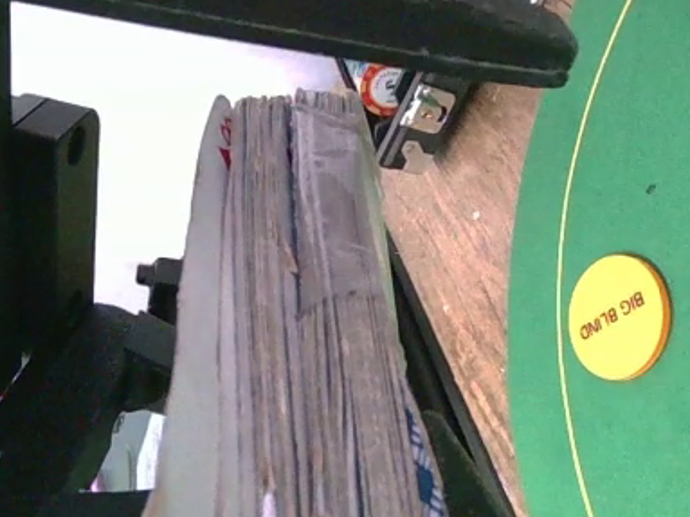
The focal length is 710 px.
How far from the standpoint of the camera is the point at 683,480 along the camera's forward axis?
244 millimetres

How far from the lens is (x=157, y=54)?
2.114ft

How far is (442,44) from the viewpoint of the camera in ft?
0.26

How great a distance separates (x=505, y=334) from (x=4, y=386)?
0.25 metres

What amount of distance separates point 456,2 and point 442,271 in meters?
0.34

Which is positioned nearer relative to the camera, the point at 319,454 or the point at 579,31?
the point at 319,454

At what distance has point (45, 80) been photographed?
636 mm

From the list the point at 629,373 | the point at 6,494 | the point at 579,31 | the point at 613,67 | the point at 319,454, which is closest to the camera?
the point at 319,454

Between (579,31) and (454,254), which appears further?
(454,254)

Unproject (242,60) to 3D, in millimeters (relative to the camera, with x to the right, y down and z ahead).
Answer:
(-99, -192, 665)

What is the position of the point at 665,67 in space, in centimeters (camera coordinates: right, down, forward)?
(12.9, -7.7, 27.6)

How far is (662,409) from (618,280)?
5.1cm

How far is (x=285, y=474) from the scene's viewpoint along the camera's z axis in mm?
51

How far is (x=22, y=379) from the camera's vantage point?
0.14 m

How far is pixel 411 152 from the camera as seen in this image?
0.41 m

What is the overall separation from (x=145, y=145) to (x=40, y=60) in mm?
128

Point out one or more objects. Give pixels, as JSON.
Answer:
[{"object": "deck", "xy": [307, 380]}]

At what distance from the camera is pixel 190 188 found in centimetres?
74.8
